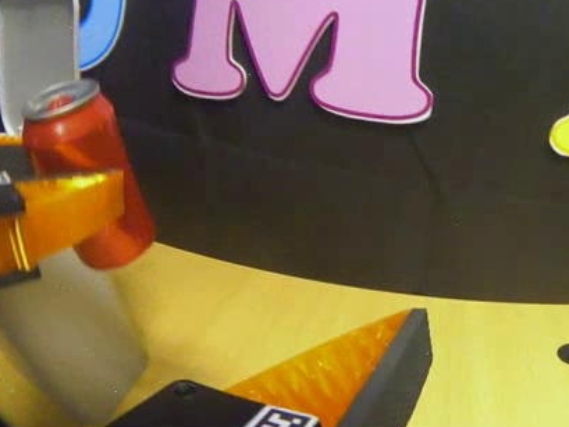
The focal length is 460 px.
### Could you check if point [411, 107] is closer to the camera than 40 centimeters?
no

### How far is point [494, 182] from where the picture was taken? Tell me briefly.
Measured from the camera, point [494, 182] is 52.5 centimeters away.

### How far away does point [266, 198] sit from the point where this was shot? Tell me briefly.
The scene depth at point [266, 198] is 64.6 centimeters.

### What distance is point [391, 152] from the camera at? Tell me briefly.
The distance from the camera to point [391, 152] is 54.6 centimeters.

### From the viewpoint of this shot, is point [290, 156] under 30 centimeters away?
no

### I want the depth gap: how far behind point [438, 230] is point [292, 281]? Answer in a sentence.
The depth offset of point [292, 281] relative to point [438, 230] is 13.9 centimeters.

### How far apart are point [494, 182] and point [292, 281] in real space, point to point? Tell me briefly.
From point [494, 182] to point [292, 281] it is 37.4 centimeters.

